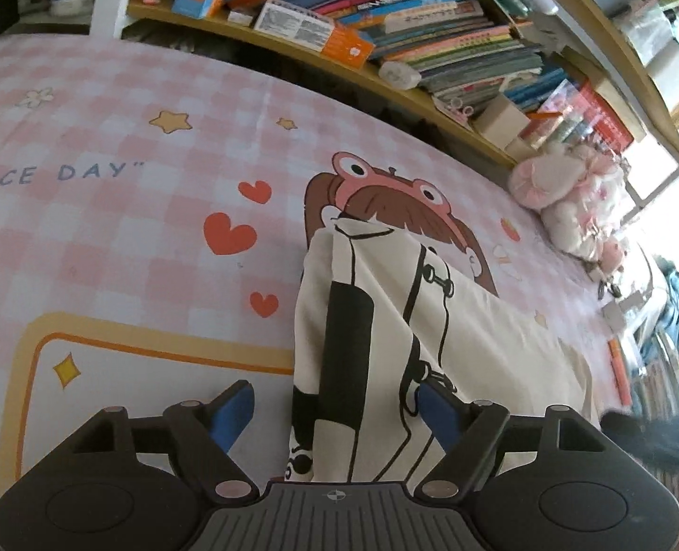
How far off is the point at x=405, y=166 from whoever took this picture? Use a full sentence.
The point at x=405, y=166 appears at a camera distance of 36.9 cm.

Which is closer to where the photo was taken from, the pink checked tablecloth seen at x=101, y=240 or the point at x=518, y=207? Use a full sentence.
Weighing the pink checked tablecloth seen at x=101, y=240 against the point at x=518, y=207 for camera distance, the nearer is the pink checked tablecloth seen at x=101, y=240.

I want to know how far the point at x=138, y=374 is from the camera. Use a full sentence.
The distance between the lens and the point at x=138, y=374 is 13.6 cm.

